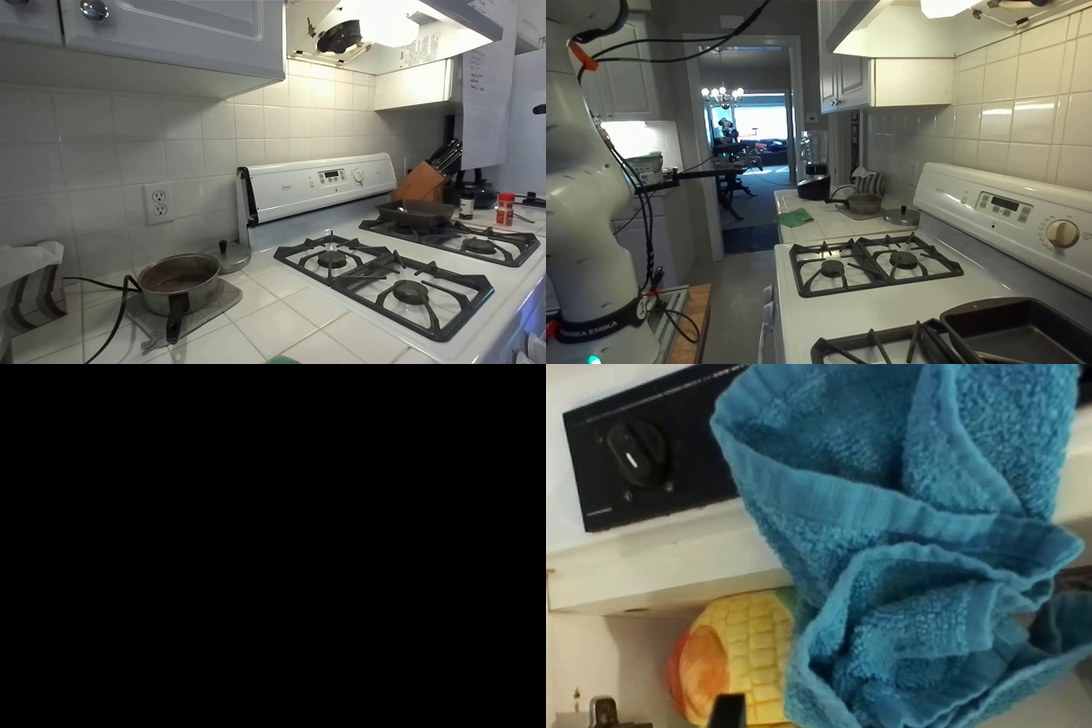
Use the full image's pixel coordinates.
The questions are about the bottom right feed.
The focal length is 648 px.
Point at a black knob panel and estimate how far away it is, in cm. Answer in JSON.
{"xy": [648, 454], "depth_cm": 25.4}
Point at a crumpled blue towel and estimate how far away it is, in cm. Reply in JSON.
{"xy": [886, 526], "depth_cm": 20.4}
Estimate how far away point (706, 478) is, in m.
0.250
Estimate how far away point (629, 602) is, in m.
0.339
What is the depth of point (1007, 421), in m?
0.191
